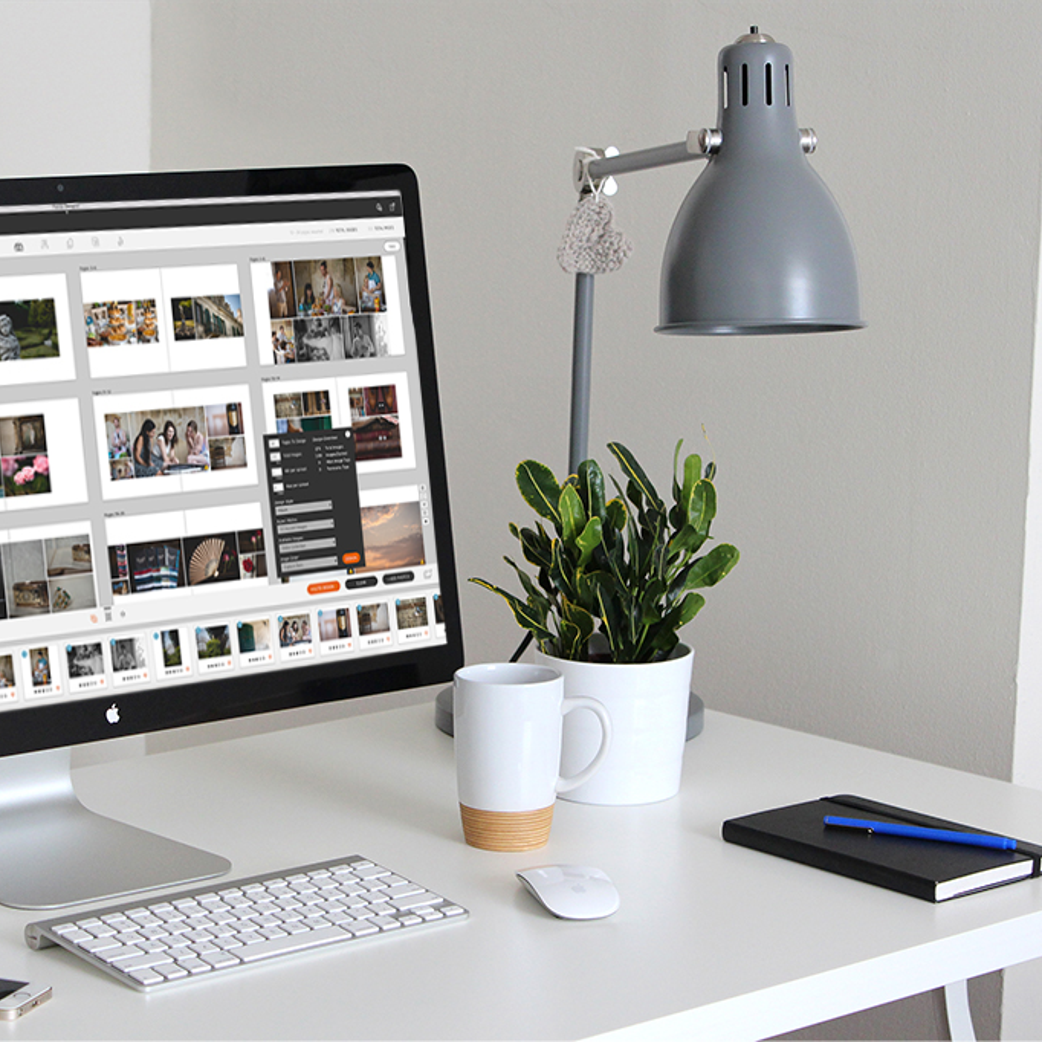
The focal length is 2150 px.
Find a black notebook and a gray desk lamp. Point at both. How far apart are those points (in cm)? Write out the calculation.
Black notebook: at (886, 850), depth ≈ 134.5 cm
Gray desk lamp: at (726, 239), depth ≈ 143.7 cm
Offset in the image plane ≈ 40.4 cm
Depth offset = 143.7 - 134.5 = 9.2 cm
Total distance = sqrt(offset in the image plane^2 + depth offset^2) = sqrt(40.4^2 + 9.2^2) = 41.4 cm
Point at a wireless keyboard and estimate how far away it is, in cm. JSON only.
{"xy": [246, 923], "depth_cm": 125.9}
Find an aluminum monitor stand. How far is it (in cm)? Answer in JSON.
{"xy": [32, 834], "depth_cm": 143.4}
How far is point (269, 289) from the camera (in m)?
1.456
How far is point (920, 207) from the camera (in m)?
1.766
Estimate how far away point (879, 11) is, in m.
1.794
